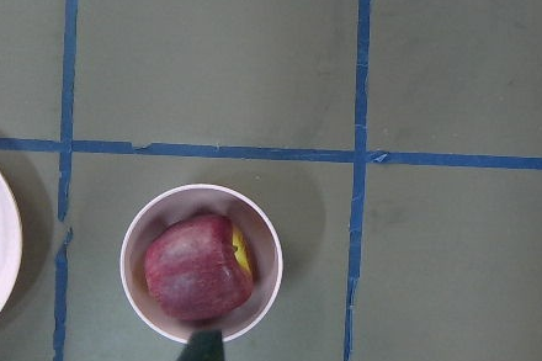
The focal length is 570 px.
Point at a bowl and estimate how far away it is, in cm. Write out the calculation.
Position in the image: (179, 203)
Edges: (120, 267), (281, 258)
Span in the image = √((281 - 120)² + (267 - 258)²) = 161 px
Physical span ≈ 11.9 cm
Distance from the camera = focal length · physical span / span in the image = 570 · 11.9 / 161 = 42.1 cm
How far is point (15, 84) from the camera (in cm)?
47.1
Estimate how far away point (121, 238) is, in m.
0.478
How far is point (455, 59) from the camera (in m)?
0.473
